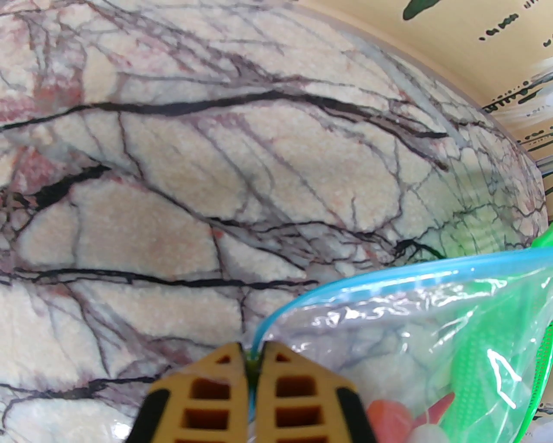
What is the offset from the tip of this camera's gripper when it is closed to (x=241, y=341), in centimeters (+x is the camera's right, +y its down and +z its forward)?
(-0.1, 2.7, 6.1)

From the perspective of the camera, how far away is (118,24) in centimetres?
16.3

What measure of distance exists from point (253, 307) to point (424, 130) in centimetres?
22.8

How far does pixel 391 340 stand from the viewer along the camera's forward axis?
181mm

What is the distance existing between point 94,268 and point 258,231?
95mm

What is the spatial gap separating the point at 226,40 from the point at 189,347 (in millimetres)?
206

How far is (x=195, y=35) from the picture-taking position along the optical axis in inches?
7.04

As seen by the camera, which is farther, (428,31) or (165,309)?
(428,31)

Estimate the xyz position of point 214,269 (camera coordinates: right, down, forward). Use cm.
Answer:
(-2.0, 3.0, 15.6)

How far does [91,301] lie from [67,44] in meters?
0.18

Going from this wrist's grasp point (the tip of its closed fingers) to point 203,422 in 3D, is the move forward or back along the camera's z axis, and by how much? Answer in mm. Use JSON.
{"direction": "back", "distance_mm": 31}

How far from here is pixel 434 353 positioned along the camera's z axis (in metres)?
0.19

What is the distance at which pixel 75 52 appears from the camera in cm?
15.0

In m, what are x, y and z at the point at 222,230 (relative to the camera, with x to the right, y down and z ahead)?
(-0.016, 0.010, 0.161)

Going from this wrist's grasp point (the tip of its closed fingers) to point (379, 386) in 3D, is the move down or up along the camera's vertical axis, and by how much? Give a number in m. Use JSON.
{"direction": "down", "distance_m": 0.085}

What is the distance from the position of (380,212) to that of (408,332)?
99 mm

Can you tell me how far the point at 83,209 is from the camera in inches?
5.50

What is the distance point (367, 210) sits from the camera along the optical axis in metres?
0.19

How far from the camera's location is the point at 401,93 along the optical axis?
0.767 ft

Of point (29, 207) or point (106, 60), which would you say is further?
point (106, 60)

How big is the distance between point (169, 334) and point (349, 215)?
13.6cm

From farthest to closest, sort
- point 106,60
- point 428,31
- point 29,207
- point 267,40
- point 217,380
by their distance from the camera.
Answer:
1. point 428,31
2. point 267,40
3. point 106,60
4. point 29,207
5. point 217,380

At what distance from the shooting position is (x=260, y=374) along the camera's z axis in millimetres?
69

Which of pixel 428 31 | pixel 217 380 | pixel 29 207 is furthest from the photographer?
pixel 428 31

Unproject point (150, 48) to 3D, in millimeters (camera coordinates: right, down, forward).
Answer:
(-70, -115, 167)

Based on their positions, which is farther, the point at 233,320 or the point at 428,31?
the point at 428,31

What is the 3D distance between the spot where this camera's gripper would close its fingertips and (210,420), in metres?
0.03
